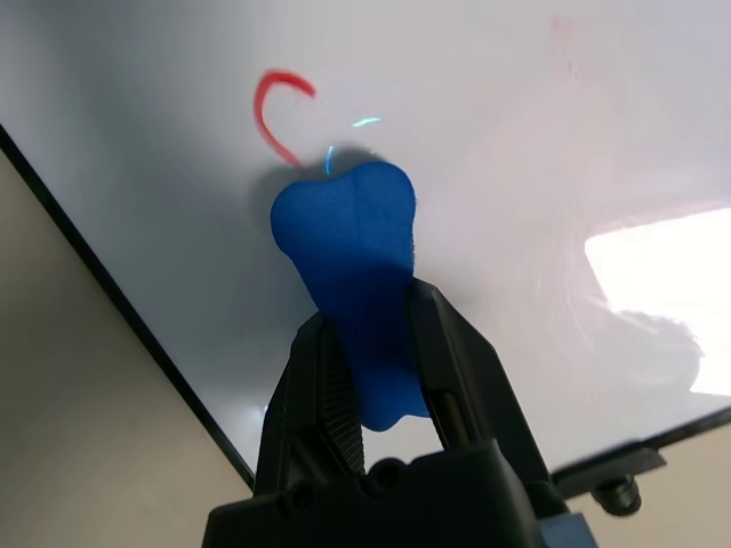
> Depth to the blue eraser at (348, 263), please.
~12.5 centimetres
> distance from camera to the red curl at (260, 105)?
~13.0 centimetres
> Tell me how far into the scene the point at (284, 282) sits, measured from the camera.
~15.6 centimetres
> Tell me how far into the scene the point at (320, 383) sits, measured from the camera.
~10.2 centimetres
> does the camera sit more than 30 centimetres from the point at (426, 136)
(Y/N)
N
> Check which of the point at (374, 319) and the point at (476, 290) is farther from the camera.
the point at (476, 290)
